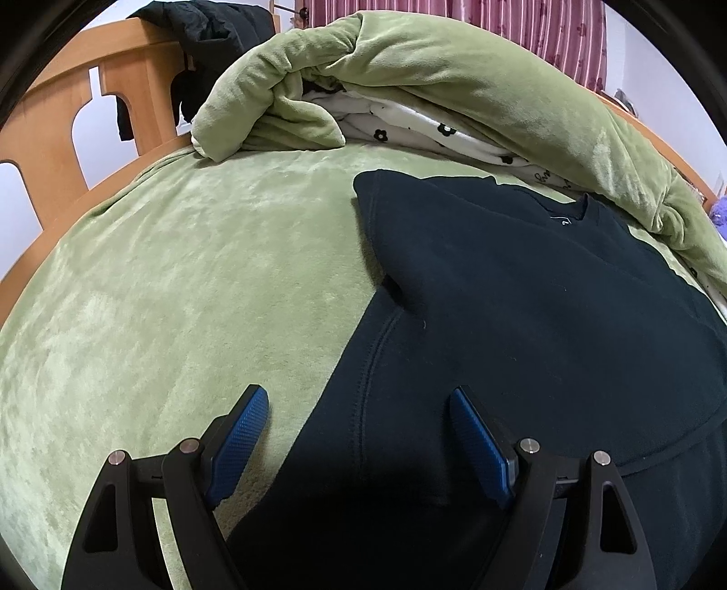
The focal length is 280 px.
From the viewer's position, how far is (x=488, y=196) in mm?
258

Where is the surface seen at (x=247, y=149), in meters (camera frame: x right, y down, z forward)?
(-0.202, -0.300, 0.410)

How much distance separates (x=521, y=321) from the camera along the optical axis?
0.145 m

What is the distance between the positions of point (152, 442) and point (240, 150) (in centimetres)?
49.7

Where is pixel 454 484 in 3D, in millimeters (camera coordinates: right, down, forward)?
(40, 71, 97)

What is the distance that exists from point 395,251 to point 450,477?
12.9cm

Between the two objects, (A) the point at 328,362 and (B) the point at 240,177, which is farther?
(B) the point at 240,177

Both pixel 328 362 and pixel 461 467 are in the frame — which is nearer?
pixel 461 467

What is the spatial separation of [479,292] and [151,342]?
214 millimetres

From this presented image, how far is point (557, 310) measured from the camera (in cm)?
15.1

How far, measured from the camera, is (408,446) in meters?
0.108

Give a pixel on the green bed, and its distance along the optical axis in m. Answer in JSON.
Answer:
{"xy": [159, 295], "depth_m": 0.178}

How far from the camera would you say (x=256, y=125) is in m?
0.379

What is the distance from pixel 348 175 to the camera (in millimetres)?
312

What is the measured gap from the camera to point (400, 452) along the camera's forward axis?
10.7 centimetres

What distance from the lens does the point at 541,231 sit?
200mm

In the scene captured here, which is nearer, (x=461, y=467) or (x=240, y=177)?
(x=461, y=467)

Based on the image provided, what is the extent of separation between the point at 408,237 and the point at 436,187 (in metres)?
0.086
